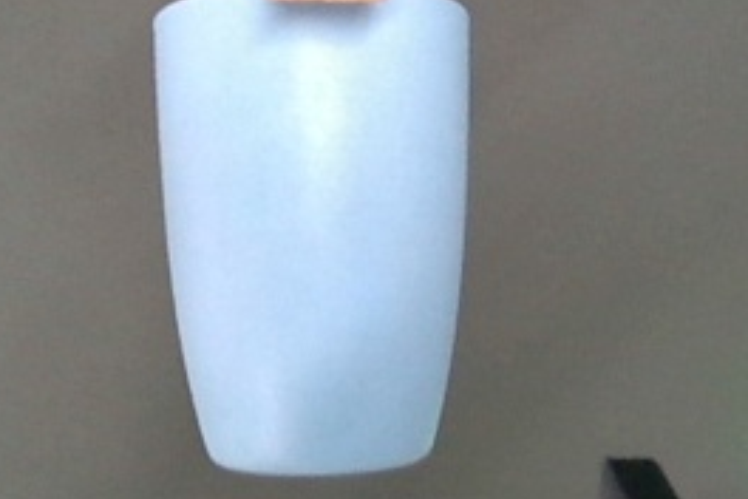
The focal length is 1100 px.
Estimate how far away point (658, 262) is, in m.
0.601
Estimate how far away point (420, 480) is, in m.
0.631
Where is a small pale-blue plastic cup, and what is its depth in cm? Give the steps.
Position in the image: (313, 120)
Edge pixels: (168, 231), (463, 231)
Apparent size = 463 - 168 = 295 px
True size ≈ 6.9 cm
Depth = focal length * true size / apparent size = 1100 * 6.9 / 295 = 25.7 cm
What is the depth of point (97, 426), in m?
0.612
